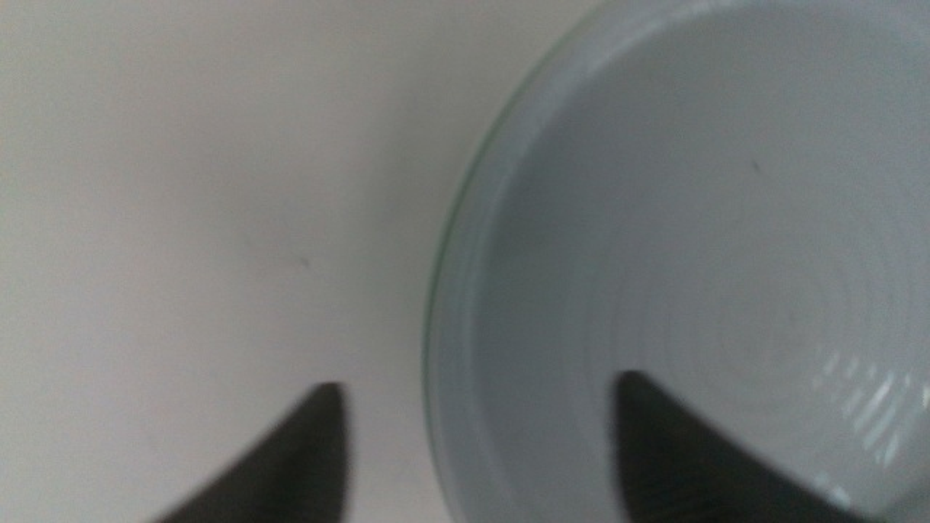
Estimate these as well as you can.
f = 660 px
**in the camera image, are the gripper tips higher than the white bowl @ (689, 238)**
no

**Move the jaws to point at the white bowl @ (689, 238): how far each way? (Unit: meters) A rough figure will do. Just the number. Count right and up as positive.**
(+0.05, +0.01)

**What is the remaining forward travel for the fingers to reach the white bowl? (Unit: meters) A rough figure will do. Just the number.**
0.06

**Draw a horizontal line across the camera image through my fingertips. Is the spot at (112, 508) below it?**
yes

